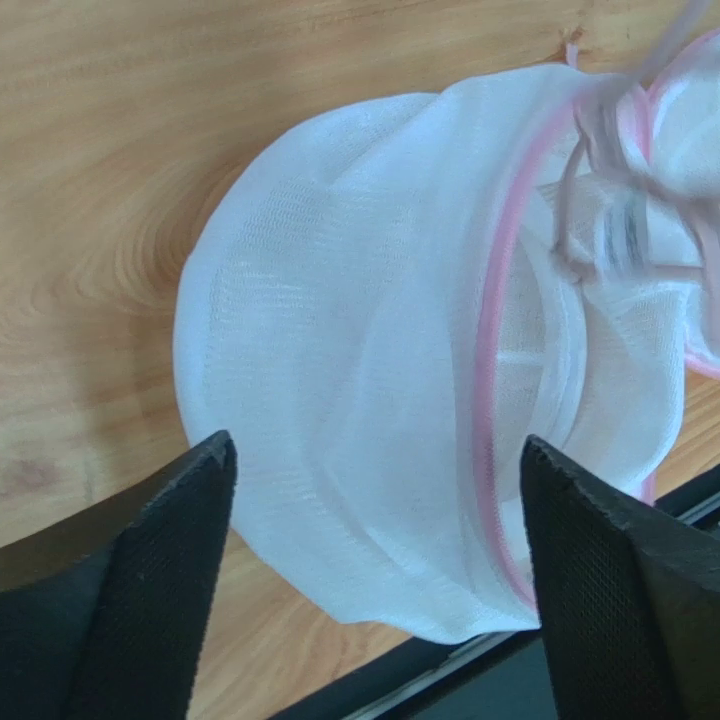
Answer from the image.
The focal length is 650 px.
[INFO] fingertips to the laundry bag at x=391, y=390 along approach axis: 4.6 centimetres
